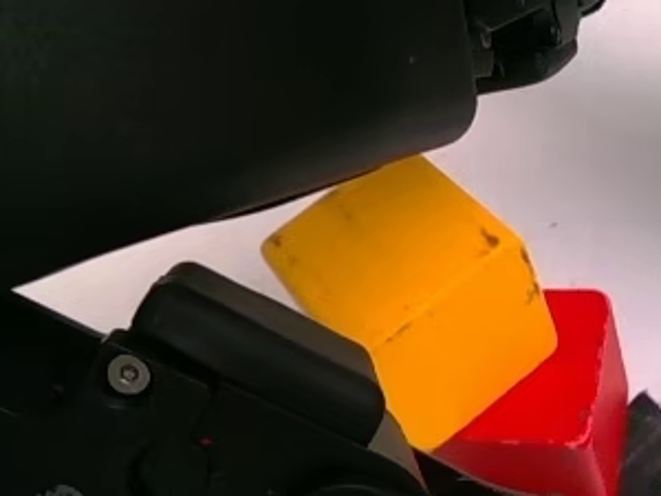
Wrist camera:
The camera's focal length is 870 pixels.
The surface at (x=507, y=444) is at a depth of 8.0 inches.
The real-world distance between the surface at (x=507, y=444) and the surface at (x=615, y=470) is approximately 2.1 inches.
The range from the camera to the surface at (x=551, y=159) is 12.8 inches.
